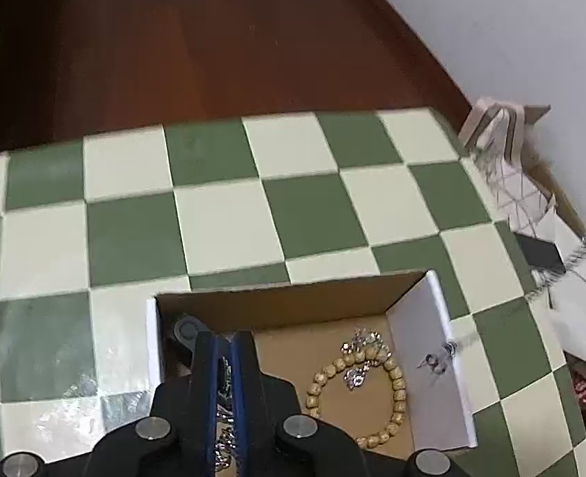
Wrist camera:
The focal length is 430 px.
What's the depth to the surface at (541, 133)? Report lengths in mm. 897
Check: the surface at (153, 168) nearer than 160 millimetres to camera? no
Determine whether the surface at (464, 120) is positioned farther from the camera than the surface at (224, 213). yes
